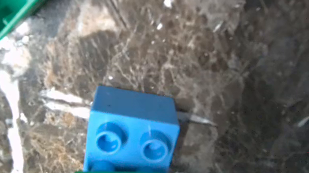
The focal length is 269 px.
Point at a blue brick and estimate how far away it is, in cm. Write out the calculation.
Pixel: (131, 129)
Edge pixels: (88, 128), (177, 138)
Apparent size = √((177 − 88)² + (138 − 128)²) = 90 px
True size ≈ 3.1 cm
Depth = focal length × true size / apparent size = 269 × 3.1 / 90 = 9.3 cm
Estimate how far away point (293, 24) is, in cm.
9.4
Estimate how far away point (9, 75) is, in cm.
11.1
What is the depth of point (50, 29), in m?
0.10
